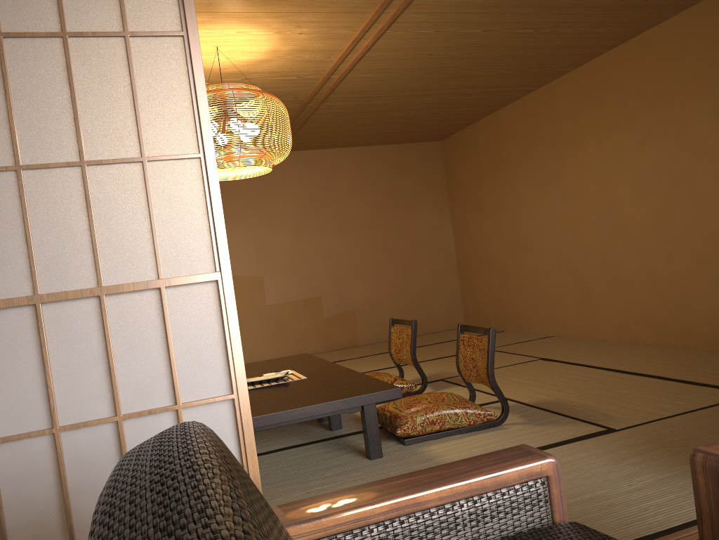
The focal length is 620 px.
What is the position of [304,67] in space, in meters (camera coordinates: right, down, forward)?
(-0.41, -1.59, 4.63)

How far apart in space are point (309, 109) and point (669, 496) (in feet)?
14.8

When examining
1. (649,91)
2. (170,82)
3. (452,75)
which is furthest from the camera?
(452,75)

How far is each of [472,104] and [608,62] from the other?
1.53 meters

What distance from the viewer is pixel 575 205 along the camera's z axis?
590 cm

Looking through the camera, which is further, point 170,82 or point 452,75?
point 452,75

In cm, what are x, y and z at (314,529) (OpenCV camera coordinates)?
(-8, 45, 114)

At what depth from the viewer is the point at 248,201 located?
7.45 m

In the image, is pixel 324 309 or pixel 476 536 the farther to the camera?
pixel 324 309

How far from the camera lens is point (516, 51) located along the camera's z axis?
4920 mm

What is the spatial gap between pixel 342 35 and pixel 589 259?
3.17m

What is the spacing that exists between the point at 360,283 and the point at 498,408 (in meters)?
4.19

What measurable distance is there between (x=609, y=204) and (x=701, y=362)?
1687 millimetres

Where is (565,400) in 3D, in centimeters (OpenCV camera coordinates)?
(127, 72, 383)

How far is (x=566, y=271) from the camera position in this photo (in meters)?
6.15

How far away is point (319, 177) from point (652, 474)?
232 inches

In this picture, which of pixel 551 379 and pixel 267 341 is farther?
pixel 267 341

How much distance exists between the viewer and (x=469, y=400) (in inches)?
154

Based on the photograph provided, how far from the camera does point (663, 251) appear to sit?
4.97 metres

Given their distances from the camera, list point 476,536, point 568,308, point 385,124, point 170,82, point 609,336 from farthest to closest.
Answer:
point 385,124, point 568,308, point 609,336, point 170,82, point 476,536

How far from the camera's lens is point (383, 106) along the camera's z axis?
19.9 feet

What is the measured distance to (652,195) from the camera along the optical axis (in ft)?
16.4

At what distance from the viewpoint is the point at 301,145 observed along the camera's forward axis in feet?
24.3
